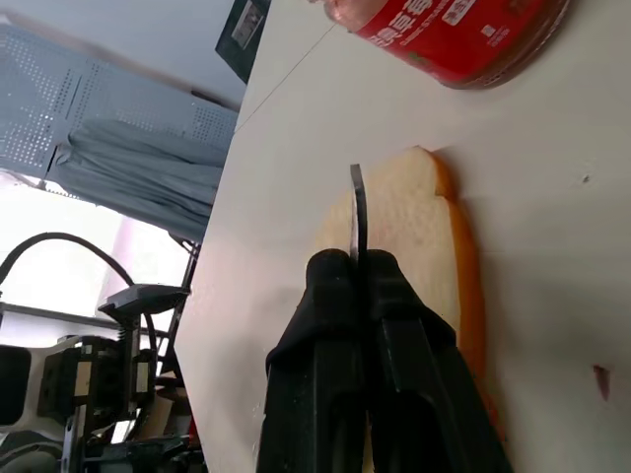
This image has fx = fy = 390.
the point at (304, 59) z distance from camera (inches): 15.4
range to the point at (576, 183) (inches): 4.2
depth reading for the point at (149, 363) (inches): 10.4
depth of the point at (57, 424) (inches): 9.0
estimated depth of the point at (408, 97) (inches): 7.7
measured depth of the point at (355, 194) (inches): 3.5
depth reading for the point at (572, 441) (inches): 3.5
